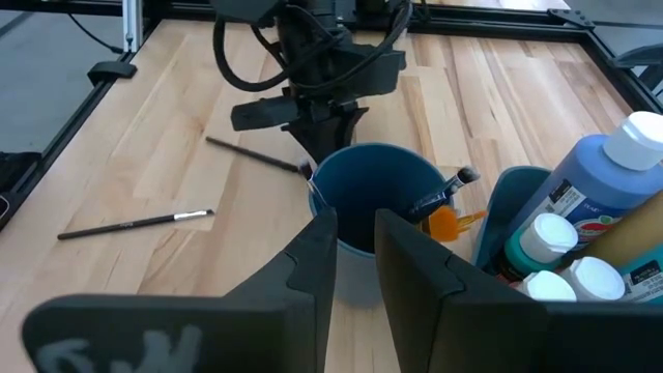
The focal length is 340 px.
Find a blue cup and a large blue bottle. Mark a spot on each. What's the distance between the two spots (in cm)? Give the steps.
Blue cup: at (374, 176), depth ≈ 23.5 cm
Large blue bottle: at (606, 177), depth ≈ 19.4 cm
Offset in the image plane ≈ 13.1 cm
Depth offset = 23.5 - 19.4 = 4.1 cm
Distance = √(offset in the image plane² + depth offset²) = √(13.1² + 4.1²) = 13.7 cm
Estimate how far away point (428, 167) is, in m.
0.211
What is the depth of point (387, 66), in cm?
29.0
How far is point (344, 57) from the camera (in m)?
0.284
